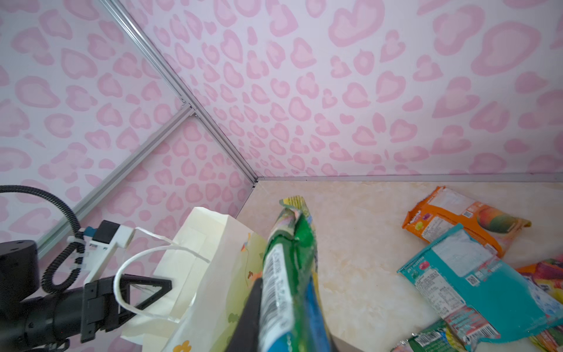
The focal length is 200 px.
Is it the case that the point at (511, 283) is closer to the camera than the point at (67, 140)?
yes

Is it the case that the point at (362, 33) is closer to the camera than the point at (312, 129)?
yes

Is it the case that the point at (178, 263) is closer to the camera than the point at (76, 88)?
yes

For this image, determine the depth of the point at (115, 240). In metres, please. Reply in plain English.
Approximately 0.308 m.

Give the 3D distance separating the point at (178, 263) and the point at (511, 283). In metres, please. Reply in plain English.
0.525 m or so.

